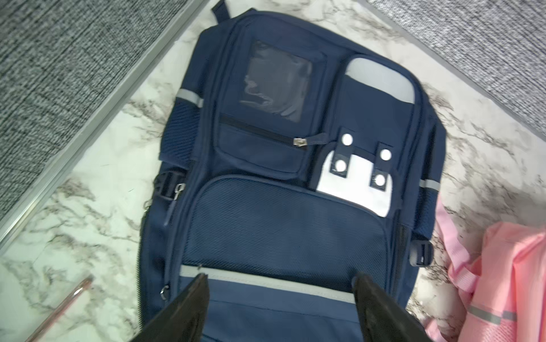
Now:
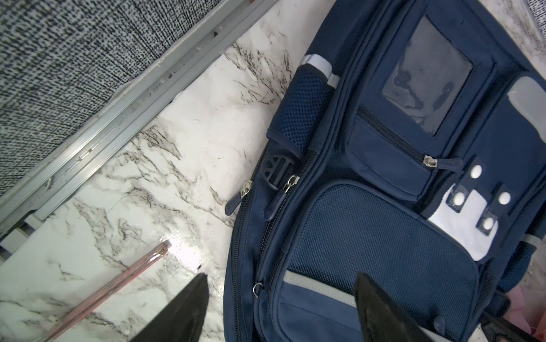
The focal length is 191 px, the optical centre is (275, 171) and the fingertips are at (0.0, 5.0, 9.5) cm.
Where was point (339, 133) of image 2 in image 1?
[211, 140]
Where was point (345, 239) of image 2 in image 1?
[238, 225]
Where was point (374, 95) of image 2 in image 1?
[233, 104]
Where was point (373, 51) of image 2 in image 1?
[223, 74]
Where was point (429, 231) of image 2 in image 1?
[321, 200]
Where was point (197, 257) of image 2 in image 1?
[122, 283]
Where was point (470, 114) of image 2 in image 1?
[324, 96]
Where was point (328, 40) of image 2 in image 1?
[186, 76]
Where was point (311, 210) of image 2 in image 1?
[195, 207]
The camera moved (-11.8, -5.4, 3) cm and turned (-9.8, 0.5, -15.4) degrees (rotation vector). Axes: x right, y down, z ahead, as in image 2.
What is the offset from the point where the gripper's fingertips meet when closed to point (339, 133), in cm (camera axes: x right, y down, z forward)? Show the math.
Match in image 1: (211, 140)
Lens distortion: small
Without the rotation = (211, 140) rotated by (9.8, -0.5, 15.4) degrees = (221, 88)
Parallax in x = 221 - 339 = -118 px
Pixels from centre = 221 - 275 = -54 px
Depth = (focal length * move right - pixels from centre * move ahead) / parallax = (191 * (-11.8) - (-54) * 3) / (-118) = (-2253.8 - (-162)) / (-118) = -2091.8 / (-118) = 17.7 cm
Right of the camera ~ 5.9 cm
Down from the camera ~ -3.3 cm
Offset = (right, down, depth) - fingertips = (5.9, -3.3, 17.7) - (0.0, 5.0, 9.5) = (5.9, -8.3, 8.2) cm
Between the fingers? no
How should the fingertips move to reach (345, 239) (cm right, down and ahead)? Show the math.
Match in image 1: (238, 225)
Lens distortion: small
Without the rotation = (238, 225) rotated by (9.8, -0.5, 15.4) degrees = (229, 180)
Parallax in x = 229 - 345 = -116 px
Pixels from centre = 229 - 275 = -46 px
Depth = (focal length * move right - pixels from centre * move ahead) / parallax = (191 * (-11.8) - (-46) * 3) / (-116) = (-2253.8 - (-138)) / (-116) = -2115.8 / (-116) = 18.2 cm
Right of the camera ~ 6.7 cm
Down from the camera ~ 6.0 cm
Offset = (right, down, depth) - fingertips = (6.7, 6.0, 18.2) - (0.0, 5.0, 9.5) = (6.7, 1.0, 8.7) cm
Between the fingers? no
